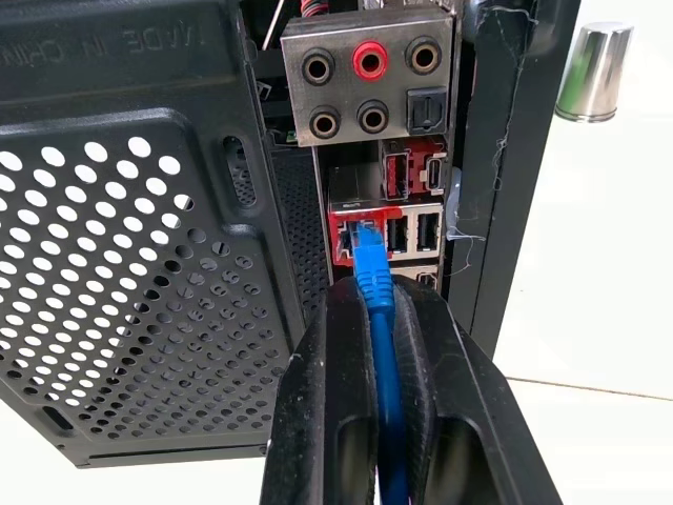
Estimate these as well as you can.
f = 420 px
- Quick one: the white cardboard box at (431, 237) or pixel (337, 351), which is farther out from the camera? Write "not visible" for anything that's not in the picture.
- not visible
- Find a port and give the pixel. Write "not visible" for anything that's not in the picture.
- (352, 244)
